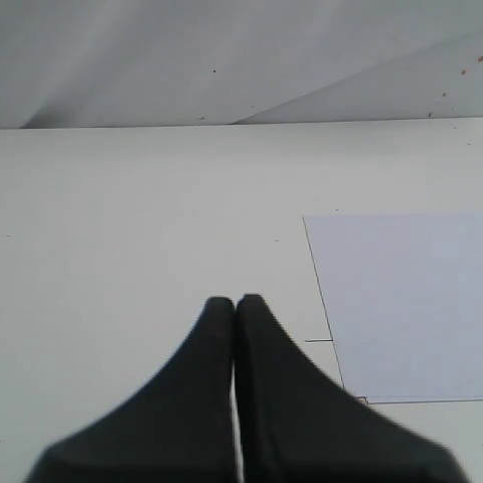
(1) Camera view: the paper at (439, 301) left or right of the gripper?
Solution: right
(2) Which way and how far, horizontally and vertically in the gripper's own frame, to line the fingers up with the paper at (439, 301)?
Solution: right by 16.2 cm; down by 12.6 cm
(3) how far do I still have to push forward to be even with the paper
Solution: roughly 24.3 cm
